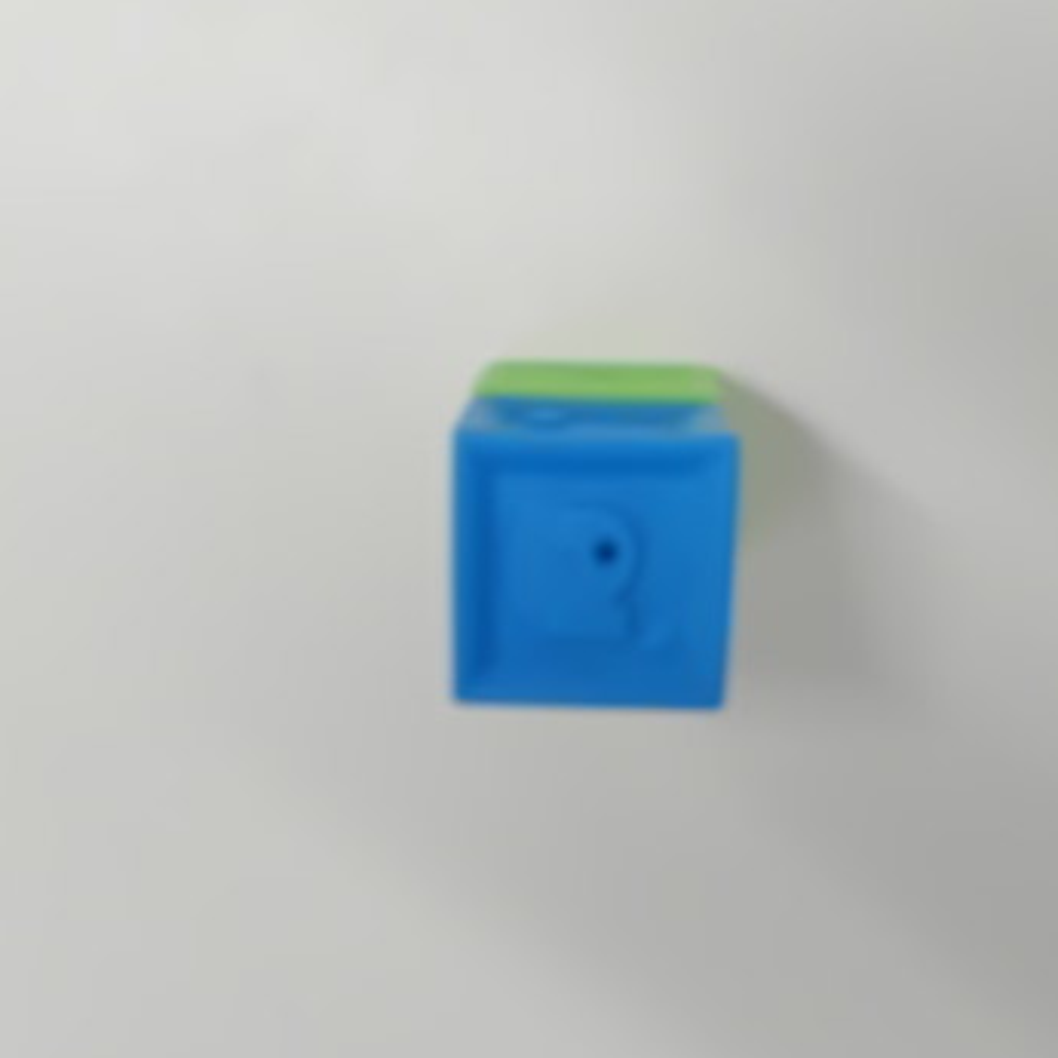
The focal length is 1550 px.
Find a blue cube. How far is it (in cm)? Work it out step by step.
Pixel: (593, 467)
Endpoints: (455, 536), (734, 536)
Size in the image = 734 - 455 = 279 px
Real size: about 5.3 cm
Distance = focal length * real size / size in the image = 1550 * 5.3 / 279 = 29.4 cm
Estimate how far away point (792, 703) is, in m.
0.406
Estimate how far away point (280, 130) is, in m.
0.369
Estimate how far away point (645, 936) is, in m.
0.425
